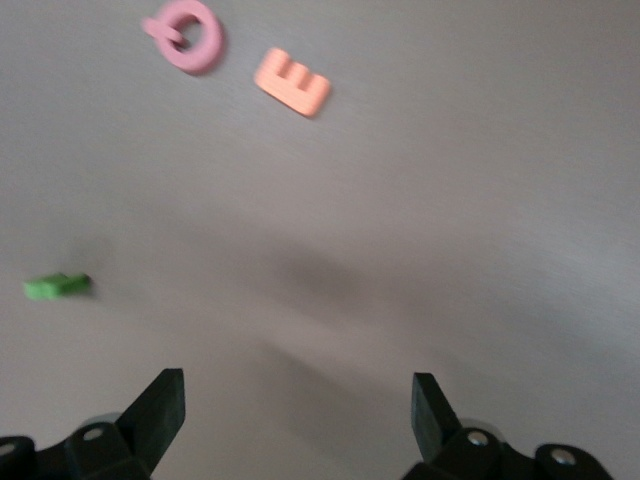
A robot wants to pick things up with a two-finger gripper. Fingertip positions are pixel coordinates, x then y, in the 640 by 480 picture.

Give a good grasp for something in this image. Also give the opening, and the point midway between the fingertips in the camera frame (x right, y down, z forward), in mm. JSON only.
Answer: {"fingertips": [[62, 256], [68, 307]], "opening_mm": 30, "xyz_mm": [-148, 22, 221]}

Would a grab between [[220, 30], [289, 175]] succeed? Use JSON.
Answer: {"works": false, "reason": "slips"}

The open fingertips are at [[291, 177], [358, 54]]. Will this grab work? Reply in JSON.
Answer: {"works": false, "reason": "slips"}

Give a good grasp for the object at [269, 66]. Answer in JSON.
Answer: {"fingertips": [[272, 123], [315, 46]]}

